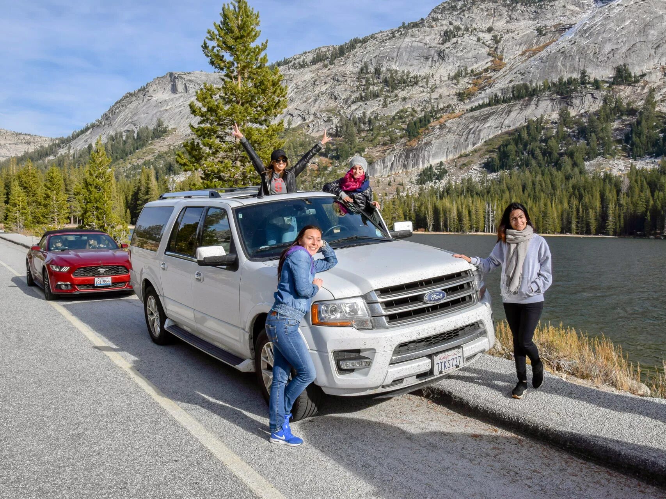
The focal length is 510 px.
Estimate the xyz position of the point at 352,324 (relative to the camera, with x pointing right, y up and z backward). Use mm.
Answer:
(149, -585, -3971)

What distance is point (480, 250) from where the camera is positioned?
219 feet

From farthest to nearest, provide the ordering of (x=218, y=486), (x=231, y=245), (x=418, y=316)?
(x=231, y=245) > (x=418, y=316) > (x=218, y=486)

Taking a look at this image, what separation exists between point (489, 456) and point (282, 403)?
64.1 inches

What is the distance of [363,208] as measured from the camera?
6275 mm

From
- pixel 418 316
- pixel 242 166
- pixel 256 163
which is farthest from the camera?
pixel 242 166

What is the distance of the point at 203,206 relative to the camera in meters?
6.11

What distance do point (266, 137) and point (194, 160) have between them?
429 centimetres

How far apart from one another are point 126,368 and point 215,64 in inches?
1037

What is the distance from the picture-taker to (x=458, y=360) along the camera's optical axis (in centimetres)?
438

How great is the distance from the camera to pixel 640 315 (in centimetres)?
2579

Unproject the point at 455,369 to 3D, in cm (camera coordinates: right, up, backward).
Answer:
(106, -104, -441)

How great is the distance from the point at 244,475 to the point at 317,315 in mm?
1265

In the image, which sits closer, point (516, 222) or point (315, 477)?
point (315, 477)

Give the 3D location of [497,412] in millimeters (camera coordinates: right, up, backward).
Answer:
(1427, -1417, -4438)

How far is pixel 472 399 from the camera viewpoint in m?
4.70

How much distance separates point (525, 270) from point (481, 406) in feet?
4.31

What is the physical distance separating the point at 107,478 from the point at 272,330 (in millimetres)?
1525

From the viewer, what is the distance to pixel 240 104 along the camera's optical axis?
96.6 feet

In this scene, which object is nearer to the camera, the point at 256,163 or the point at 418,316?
the point at 418,316

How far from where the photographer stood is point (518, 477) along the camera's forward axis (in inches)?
139

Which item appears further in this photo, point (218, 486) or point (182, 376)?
point (182, 376)

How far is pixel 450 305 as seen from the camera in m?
4.52
